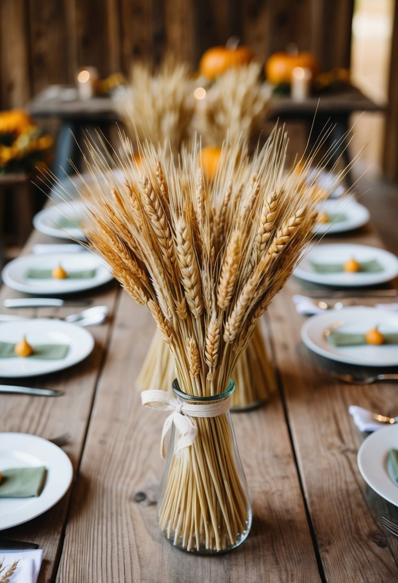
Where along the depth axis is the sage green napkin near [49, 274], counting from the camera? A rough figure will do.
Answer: 213 cm
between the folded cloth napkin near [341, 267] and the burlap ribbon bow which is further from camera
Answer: The folded cloth napkin
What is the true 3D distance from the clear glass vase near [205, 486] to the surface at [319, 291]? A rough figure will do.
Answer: 87 cm
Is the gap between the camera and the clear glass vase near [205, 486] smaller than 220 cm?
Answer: Yes
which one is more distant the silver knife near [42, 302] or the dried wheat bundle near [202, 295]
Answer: The silver knife
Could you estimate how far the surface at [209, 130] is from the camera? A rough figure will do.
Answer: 242 cm
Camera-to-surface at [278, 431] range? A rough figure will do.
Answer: 160 cm
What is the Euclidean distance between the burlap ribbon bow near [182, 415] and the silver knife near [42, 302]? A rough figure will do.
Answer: 78 cm
